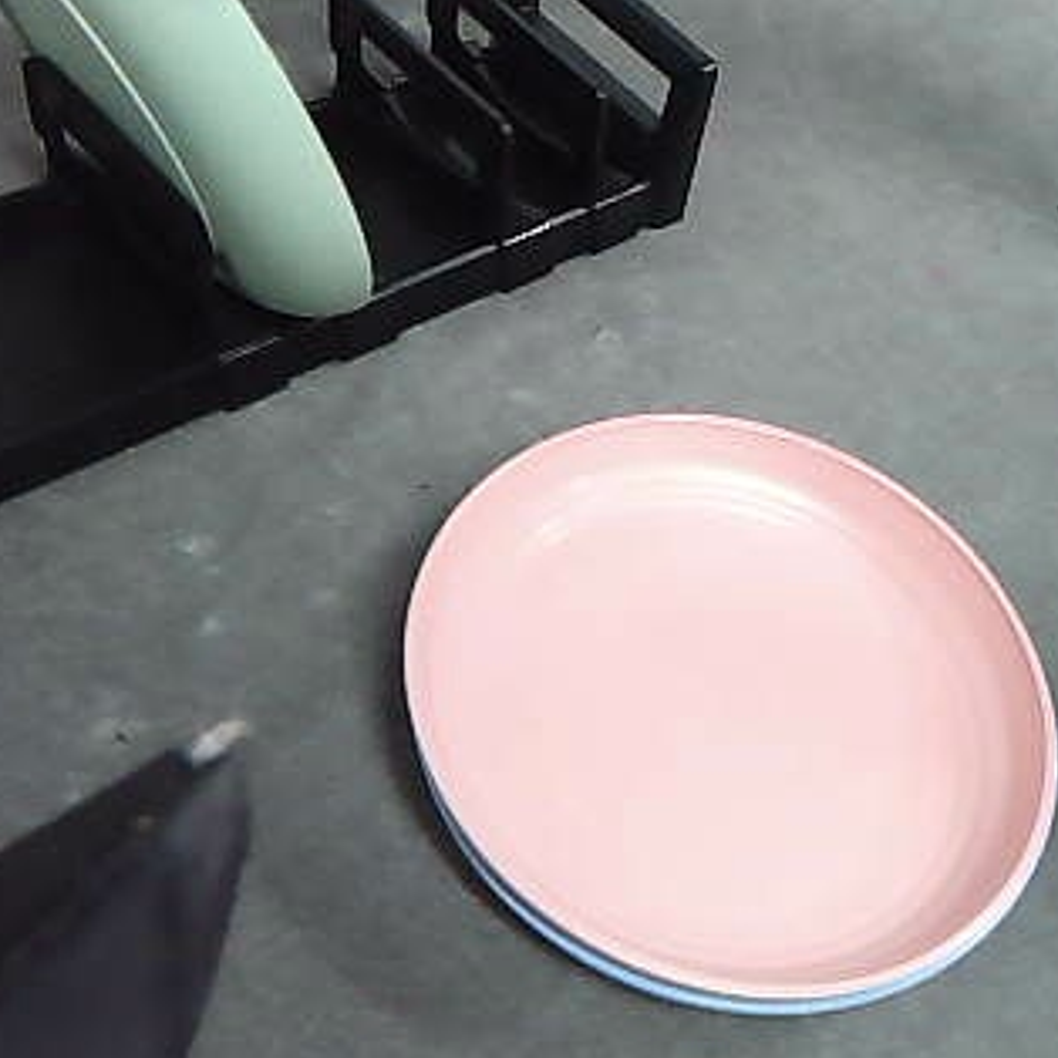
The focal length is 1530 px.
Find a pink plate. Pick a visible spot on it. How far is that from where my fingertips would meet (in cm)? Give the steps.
Where the fingertips would meet: at (769, 764), depth ≈ 12.3 cm
Pink plate: at (736, 712), depth ≈ 48.2 cm
Forward = object depth - fingertip depth = 48.2 - 12.3 = 35.9 cm
Right of the fingertips ≈ -0.8 cm
Down from the fingertips ≈ 7.0 cm
Distance = sqrt(forward^2 + right^2 + down^2) = sqrt(35.9^2 + (-0.8)^2 + 7.0^2) = 36.6 cm
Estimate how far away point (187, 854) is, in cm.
11.0
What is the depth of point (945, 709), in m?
0.497
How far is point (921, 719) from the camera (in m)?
0.493
